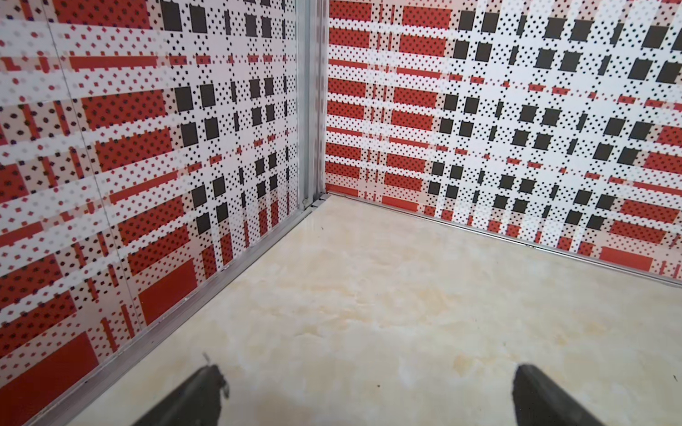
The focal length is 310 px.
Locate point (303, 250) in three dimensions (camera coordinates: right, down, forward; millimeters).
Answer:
(-47, 44, 393)

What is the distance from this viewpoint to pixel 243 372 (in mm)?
247

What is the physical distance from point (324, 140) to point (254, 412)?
1.365ft

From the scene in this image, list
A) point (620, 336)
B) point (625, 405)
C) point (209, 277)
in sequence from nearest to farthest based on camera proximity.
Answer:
point (625, 405)
point (620, 336)
point (209, 277)

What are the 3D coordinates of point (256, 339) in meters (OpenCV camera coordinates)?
(-0.073, 0.103, 0.275)

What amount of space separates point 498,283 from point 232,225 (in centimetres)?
33.9

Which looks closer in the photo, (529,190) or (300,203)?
(529,190)

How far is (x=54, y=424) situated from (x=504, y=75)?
0.574 meters

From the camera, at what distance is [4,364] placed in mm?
236

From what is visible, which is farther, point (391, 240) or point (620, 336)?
point (391, 240)

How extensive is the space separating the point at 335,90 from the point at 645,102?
16.86 inches

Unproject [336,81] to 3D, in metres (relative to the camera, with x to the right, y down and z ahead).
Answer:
(-0.006, -0.202, 0.502)

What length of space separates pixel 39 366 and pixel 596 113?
63.5cm

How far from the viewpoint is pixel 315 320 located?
295 mm

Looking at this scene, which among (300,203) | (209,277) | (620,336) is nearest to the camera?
(620,336)

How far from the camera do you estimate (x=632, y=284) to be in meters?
0.359

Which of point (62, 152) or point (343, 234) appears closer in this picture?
point (62, 152)

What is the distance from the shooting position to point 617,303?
329 mm

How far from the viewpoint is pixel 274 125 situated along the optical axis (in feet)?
1.475

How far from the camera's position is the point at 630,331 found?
0.294m

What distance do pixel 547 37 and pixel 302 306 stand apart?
1.417 feet

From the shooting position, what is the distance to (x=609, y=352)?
0.270 meters

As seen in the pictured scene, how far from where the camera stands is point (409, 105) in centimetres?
47.3
